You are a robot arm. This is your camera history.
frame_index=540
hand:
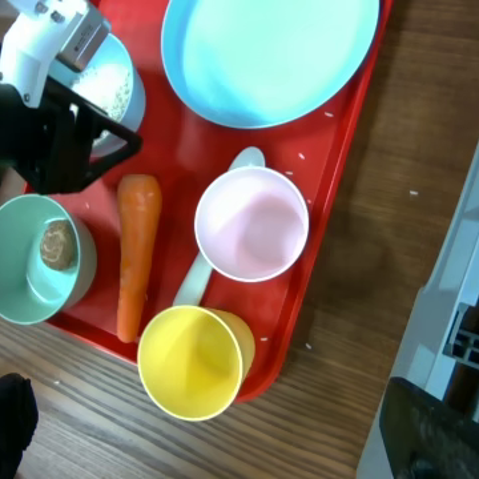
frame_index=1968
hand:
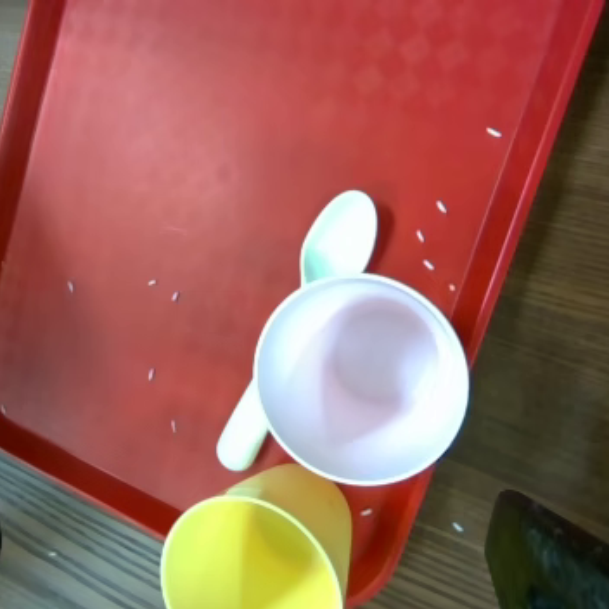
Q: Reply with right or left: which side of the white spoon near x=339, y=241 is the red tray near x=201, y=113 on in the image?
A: left
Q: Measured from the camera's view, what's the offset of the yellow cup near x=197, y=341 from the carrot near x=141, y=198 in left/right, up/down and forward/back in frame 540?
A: 4.7 cm to the right, 11.9 cm down, 0.8 cm back
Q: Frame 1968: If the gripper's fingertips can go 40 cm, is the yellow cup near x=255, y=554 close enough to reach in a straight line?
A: yes
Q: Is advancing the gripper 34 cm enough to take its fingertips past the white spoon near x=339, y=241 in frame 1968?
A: yes
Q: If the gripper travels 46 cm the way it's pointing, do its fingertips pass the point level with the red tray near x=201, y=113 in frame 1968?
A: yes
